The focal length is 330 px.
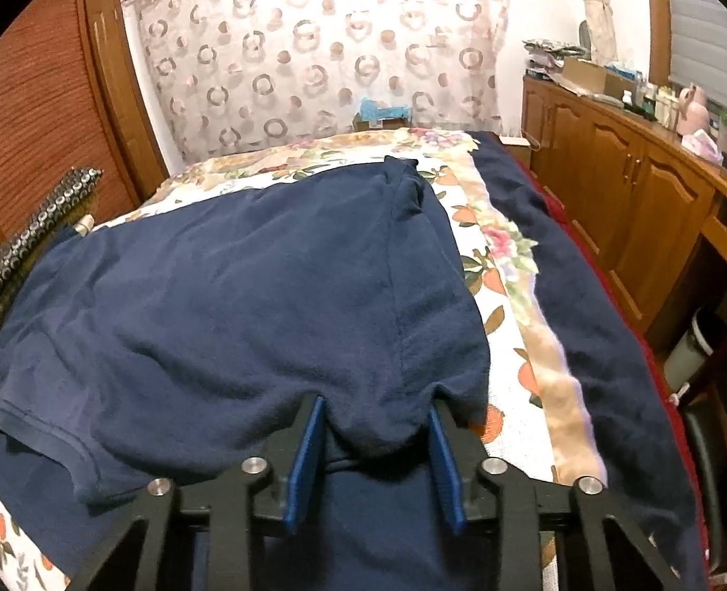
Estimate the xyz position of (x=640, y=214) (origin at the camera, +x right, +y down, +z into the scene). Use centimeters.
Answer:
(96.7, -31.3, 82.8)

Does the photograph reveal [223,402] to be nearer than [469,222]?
Yes

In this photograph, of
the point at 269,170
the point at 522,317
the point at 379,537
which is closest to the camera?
the point at 379,537

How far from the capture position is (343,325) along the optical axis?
155 millimetres

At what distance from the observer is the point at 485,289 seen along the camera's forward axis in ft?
0.623

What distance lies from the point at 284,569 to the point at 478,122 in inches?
84.44

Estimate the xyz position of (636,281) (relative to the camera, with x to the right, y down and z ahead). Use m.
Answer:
(1.006, -0.078, 0.909)

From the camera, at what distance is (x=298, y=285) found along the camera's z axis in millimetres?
175

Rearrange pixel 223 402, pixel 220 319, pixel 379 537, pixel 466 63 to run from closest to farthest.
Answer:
pixel 379 537 < pixel 223 402 < pixel 220 319 < pixel 466 63

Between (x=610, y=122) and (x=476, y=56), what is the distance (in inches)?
37.19

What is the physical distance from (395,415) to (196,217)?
9.66 inches

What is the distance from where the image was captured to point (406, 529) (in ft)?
0.312

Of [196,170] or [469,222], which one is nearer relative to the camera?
[469,222]

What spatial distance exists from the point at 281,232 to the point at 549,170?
5.994ft

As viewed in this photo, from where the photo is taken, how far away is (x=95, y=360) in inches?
6.19

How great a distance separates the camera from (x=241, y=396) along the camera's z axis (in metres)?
0.137

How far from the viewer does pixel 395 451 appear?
0.112 meters

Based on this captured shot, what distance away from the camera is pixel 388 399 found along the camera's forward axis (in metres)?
0.122

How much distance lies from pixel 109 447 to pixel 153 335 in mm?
73

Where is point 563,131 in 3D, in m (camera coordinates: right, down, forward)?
(0.980, -0.846, 1.275)

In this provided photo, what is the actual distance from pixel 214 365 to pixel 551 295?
1.838ft

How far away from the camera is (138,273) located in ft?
0.728

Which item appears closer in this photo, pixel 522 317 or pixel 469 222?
pixel 469 222
